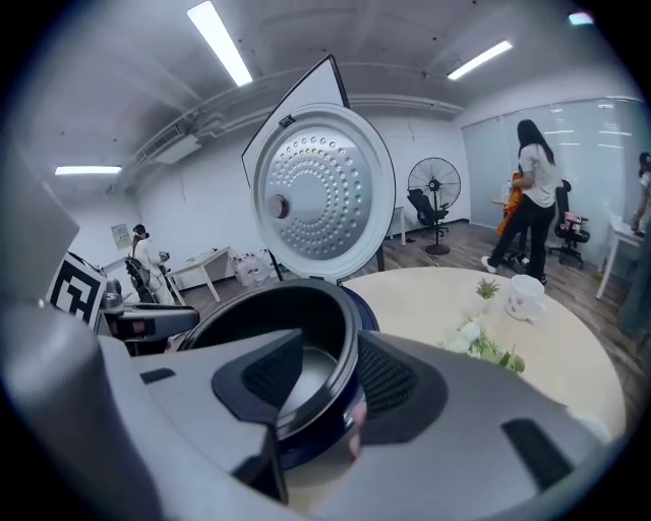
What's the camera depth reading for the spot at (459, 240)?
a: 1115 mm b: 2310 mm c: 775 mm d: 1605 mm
b
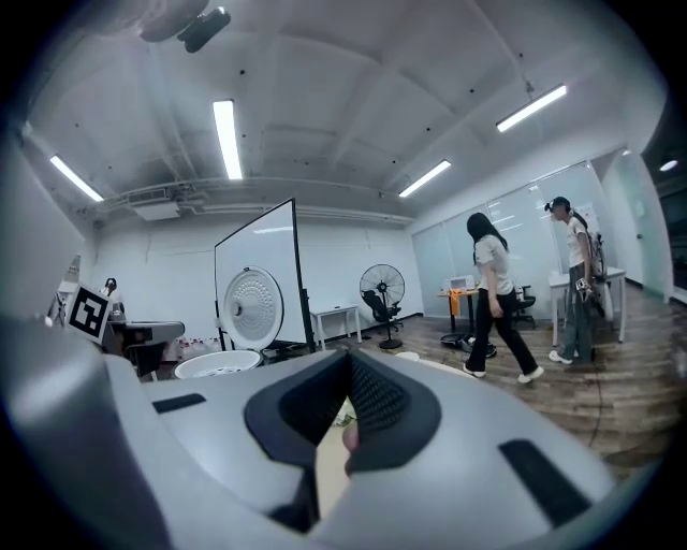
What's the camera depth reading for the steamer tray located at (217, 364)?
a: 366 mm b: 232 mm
a
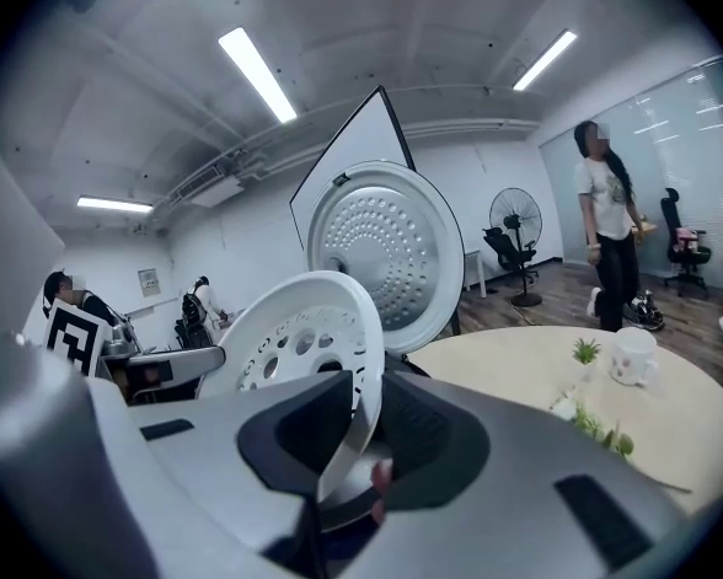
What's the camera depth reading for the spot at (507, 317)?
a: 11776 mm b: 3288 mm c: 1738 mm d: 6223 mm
c
